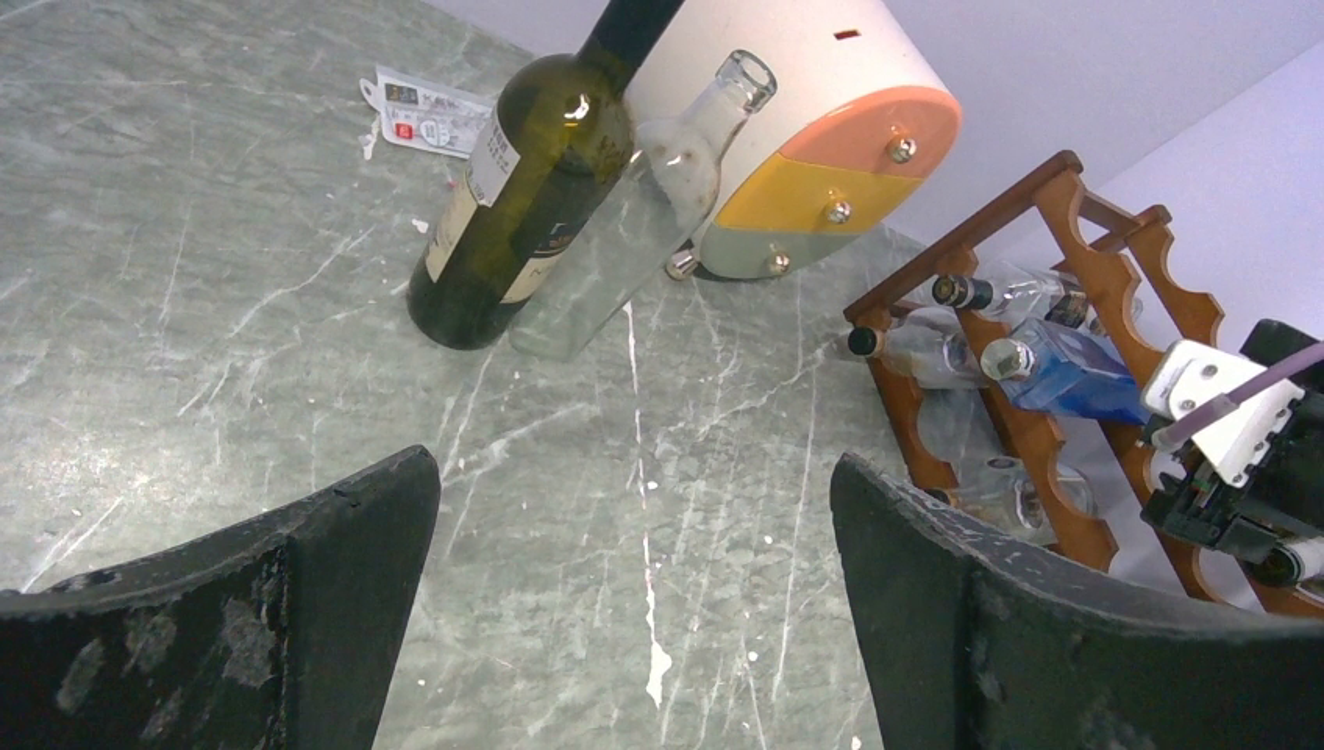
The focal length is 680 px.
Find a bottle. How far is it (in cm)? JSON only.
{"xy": [553, 149], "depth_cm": 33.2}
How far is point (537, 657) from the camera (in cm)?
40.1
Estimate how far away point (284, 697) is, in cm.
8.8
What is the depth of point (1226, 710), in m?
0.049
